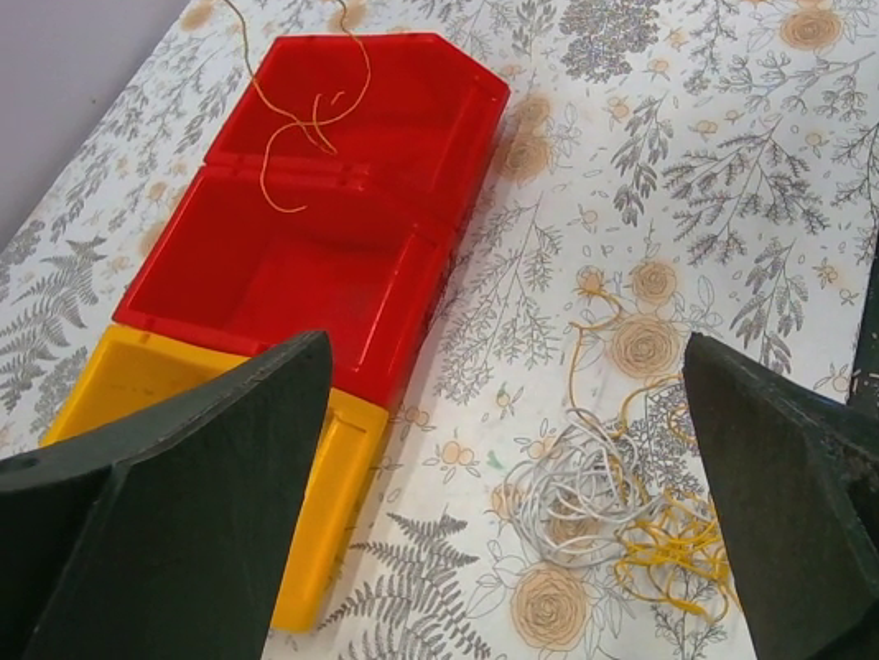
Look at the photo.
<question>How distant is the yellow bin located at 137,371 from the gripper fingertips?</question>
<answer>around 0.347 m</answer>
